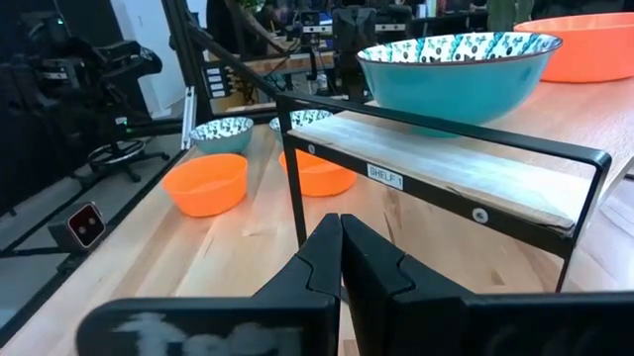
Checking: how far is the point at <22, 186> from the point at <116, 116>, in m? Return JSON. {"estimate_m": 2.055}
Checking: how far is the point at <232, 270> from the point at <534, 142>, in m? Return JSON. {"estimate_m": 0.295}
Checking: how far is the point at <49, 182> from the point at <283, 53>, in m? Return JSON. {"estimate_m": 2.009}
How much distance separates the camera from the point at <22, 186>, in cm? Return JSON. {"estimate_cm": 216.9}
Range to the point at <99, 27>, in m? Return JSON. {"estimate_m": 2.676}
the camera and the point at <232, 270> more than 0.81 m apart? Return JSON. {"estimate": false}
